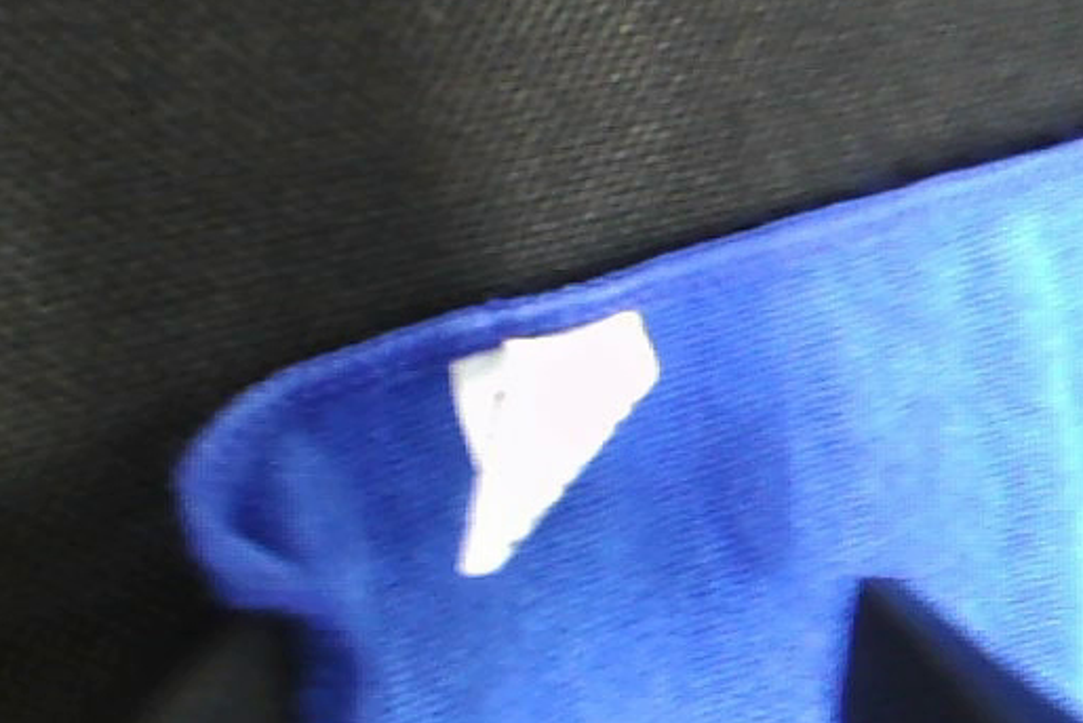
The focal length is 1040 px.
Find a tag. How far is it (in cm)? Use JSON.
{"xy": [542, 401], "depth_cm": 12.6}
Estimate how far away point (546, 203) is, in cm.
12.7
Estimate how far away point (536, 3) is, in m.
0.12
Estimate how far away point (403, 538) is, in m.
0.12
